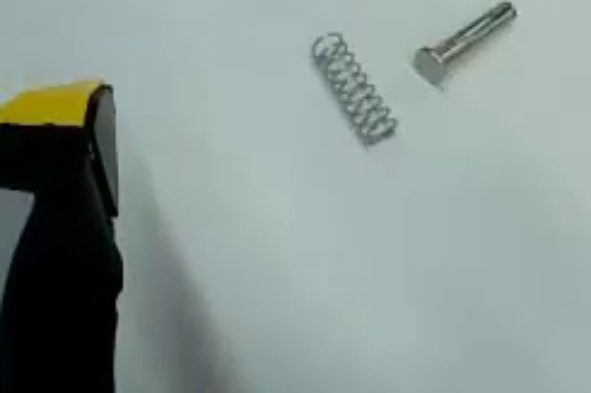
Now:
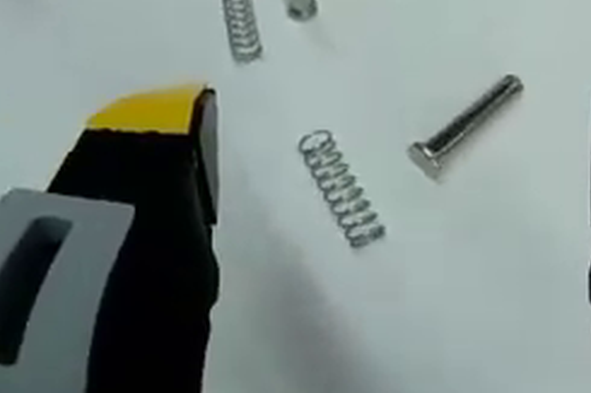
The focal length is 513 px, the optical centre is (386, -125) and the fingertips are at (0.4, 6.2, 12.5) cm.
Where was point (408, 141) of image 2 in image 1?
[416, 47]
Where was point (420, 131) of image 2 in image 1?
[426, 40]
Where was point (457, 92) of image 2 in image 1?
[453, 16]
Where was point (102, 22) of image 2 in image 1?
out of view
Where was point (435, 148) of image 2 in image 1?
[441, 53]
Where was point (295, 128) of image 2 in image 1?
[308, 33]
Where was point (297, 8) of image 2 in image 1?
out of view
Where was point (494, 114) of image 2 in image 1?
[493, 32]
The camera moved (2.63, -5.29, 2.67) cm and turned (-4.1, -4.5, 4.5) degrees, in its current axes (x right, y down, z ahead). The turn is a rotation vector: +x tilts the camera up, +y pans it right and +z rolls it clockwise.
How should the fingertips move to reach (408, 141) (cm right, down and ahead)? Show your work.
Match in image 1: (416, 47)
Lens distortion: too large to triangulate
Estimated depth ≈ 20.1 cm
Right of the camera ≈ 1.0 cm
Down from the camera ≈ 11.6 cm
From the fingertips = (right, down, depth) - fingertips = (1.0, 11.6, 20.1) - (0.4, 6.2, 12.5) = (0.6, 5.4, 7.6) cm
Between the fingers? no
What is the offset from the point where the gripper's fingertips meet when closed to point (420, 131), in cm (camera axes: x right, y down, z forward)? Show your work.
Match in image 1: (426, 40)
Lens distortion: too large to triangulate
Estimated depth ≈ 20.5 cm
Right of the camera ≈ 1.5 cm
Down from the camera ≈ 11.3 cm
From the fingertips = (right, down, depth) - fingertips = (1.5, 11.3, 20.5) - (0.4, 6.2, 12.5) = (1.1, 5.1, 8.0) cm
Between the fingers? no
